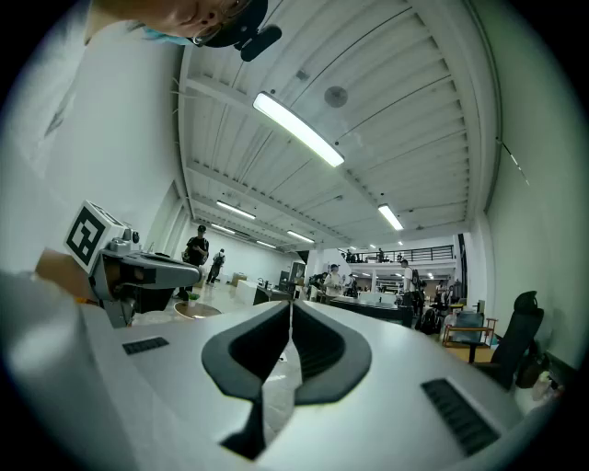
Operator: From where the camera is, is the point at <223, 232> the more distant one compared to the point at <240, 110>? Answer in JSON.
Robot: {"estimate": true}
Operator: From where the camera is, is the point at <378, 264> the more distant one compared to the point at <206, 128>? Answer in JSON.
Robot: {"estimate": true}
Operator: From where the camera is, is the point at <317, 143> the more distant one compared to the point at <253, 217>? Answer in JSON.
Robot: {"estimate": false}
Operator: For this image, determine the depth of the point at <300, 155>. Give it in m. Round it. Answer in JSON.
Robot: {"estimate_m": 2.0}
